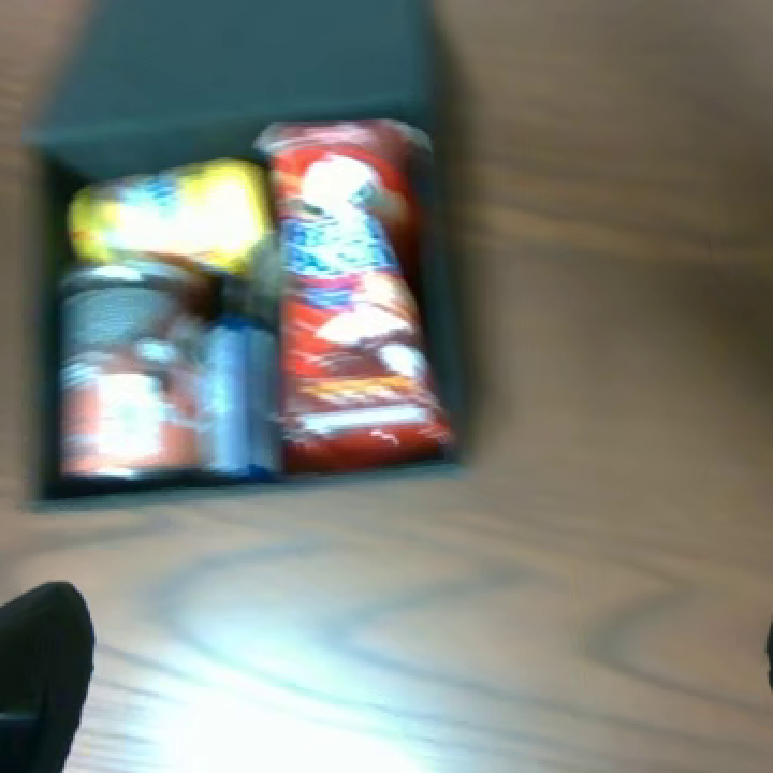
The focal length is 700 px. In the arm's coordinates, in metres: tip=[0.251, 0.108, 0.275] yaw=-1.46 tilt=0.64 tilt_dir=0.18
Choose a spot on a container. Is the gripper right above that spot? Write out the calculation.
Container: at (252, 89)
Going straight down, the gripper lands at: (457, 562)
Gap right in the picture: about -0.102 m
Gap up in the picture: about 0.233 m
Picture right, in the arm's axes = (cos(yaw), sin(yaw)) = (cos(-1.46), sin(-1.46)) = (0.111, -0.994)
Picture up, in the arm's axes = (-sin(yaw), cos(yaw)) = (0.994, 0.111)
Move = gap right * picture right + gap up * picture up = -0.102 * (0.111, -0.994) + 0.233 * (0.994, 0.111) = (0.220, 0.127) m
Goal = tip + move = (0.251, 0.108) + (0.220, 0.127) = (0.471, 0.235) m
Distance to move = sqrt(0.220^2 + 0.127^2) = 0.254 m
Lined up (within 0.02 m)? 0.254 >= 0.02, so no
